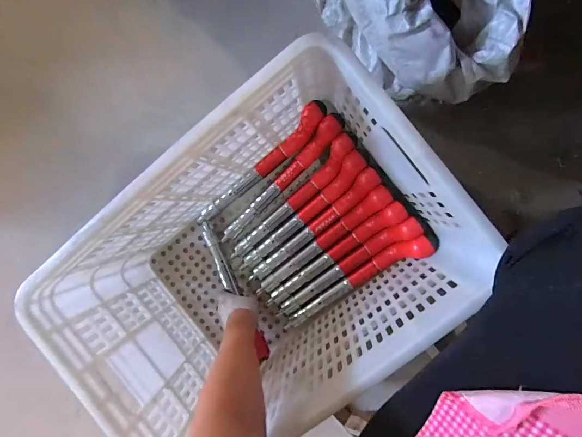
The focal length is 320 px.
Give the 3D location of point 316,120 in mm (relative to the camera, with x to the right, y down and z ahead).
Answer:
(43, -166, 548)

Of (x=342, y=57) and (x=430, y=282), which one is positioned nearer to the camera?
(x=342, y=57)

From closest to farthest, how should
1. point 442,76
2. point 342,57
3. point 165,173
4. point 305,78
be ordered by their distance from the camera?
1. point 342,57
2. point 165,173
3. point 305,78
4. point 442,76

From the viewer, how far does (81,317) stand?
1.577 feet

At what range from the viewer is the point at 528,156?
0.617 m

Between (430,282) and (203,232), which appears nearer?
(430,282)

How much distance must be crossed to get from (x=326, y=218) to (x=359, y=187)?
0.097 meters

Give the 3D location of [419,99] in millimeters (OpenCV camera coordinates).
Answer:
(229, -212, 574)

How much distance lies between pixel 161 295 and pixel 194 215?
0.625 ft

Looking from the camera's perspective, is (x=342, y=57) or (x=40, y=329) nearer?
(x=342, y=57)

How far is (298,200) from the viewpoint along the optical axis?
0.629 meters

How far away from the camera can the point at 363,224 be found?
0.608m

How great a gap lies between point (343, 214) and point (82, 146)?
2.157 ft

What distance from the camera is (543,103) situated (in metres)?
0.598

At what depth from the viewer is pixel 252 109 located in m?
0.401

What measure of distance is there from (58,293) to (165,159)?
0.901 feet

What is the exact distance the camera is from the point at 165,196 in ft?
1.519

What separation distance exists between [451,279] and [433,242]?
0.114m

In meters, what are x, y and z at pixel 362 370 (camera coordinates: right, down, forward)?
(0.086, 0.182, 0.388)

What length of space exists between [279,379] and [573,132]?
2.273 ft

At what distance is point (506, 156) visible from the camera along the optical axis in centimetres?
61.7

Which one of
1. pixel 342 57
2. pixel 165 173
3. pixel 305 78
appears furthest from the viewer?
pixel 305 78

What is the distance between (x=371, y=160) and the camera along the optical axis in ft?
1.745
